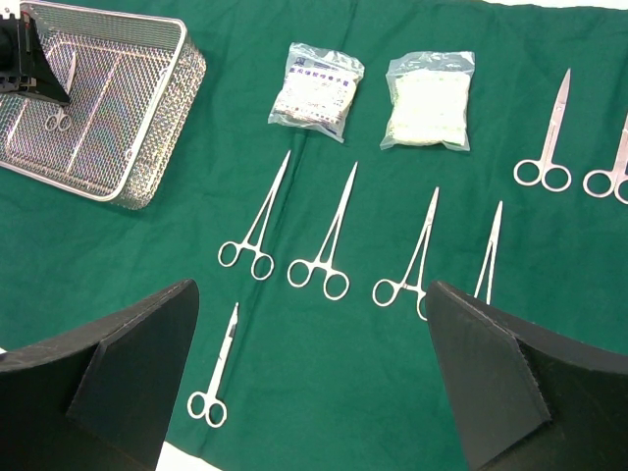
**Question:** please estimate depth for the spot at pixel (280, 342)
**Answer:** 42.4 cm

**Question:** Please identify which of the spot at pixel (214, 126) and the spot at pixel (60, 18) is nearest the camera.
**Answer:** The spot at pixel (214, 126)

**Question:** depth from camera for the spot at pixel (160, 225)
**Answer:** 50.3 cm

**Question:** For this image, determine the depth of the spot at pixel (393, 260).
**Answer:** 40.9 cm

**Question:** Could you tell me how far apart the spot at pixel (393, 260) and the spot at pixel (218, 15) really are?
**Answer:** 43.5 cm

**Question:** Can you tell how far the spot at pixel (177, 113) is from the camera?
**Answer:** 51.0 cm

